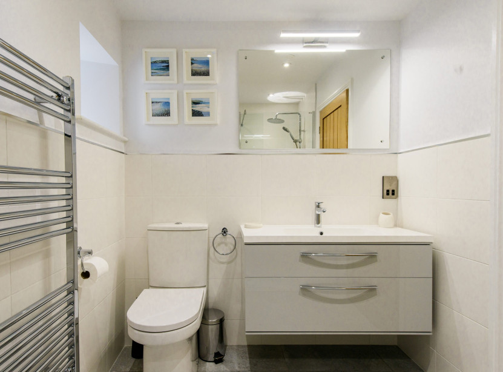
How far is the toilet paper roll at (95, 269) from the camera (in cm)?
129.7
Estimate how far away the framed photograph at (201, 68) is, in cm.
194.9
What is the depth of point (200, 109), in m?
1.96
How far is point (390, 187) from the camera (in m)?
1.97
